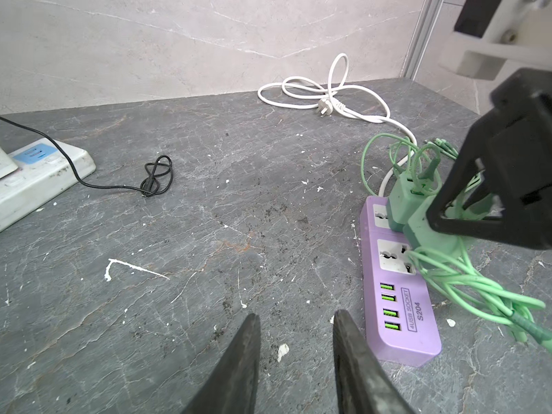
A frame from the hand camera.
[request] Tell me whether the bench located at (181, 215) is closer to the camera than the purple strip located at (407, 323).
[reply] No
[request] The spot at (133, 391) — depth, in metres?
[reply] Maybe 0.19 m.
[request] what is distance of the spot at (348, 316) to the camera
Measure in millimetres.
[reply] 88 mm, roughly.
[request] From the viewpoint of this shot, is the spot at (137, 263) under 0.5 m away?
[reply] Yes
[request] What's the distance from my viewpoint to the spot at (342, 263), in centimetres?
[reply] 25 cm or so.
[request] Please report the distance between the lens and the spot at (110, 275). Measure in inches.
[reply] 10 in, roughly.
